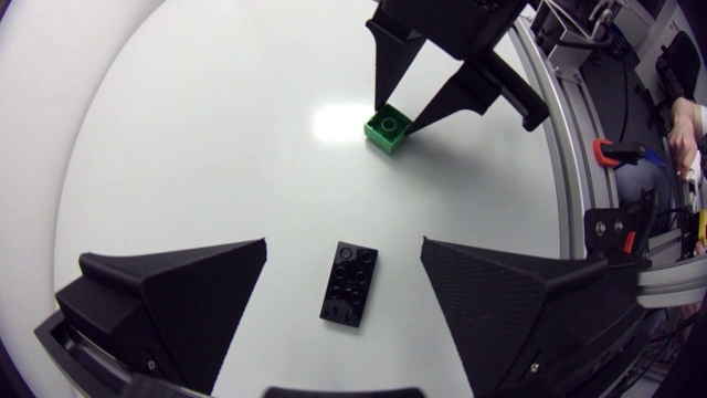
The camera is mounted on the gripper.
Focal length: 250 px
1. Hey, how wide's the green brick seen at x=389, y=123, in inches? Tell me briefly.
The real width of the green brick seen at x=389, y=123 is roughly 1.3 in.
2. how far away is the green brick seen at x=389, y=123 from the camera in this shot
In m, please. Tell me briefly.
The range from the camera to the green brick seen at x=389, y=123 is 0.214 m.
